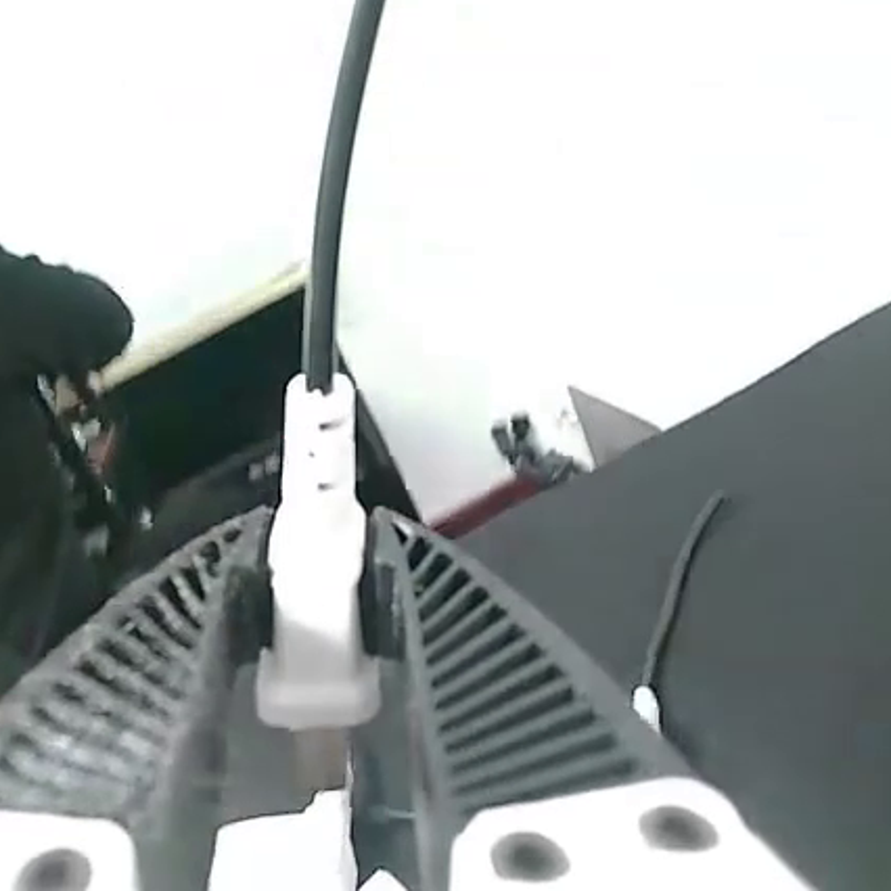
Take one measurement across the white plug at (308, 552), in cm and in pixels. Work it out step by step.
Actual size ≈ 1.2 cm
Edges: (268, 552), (364, 552)
Size in pixels = 364 − 268 = 96 px
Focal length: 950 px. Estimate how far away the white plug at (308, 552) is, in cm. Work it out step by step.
Distance = focal length × actual size ÷ size in pixels = 950 × 1.2 ÷ 96 = 11.9 cm
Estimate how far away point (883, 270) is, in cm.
70.9
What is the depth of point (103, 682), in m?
0.09
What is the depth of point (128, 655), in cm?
9.3
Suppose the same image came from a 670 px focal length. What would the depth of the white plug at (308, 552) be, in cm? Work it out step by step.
Distance = focal length × actual size ÷ size in pixels = 670 × 1.2 ÷ 96 = 8.4 cm
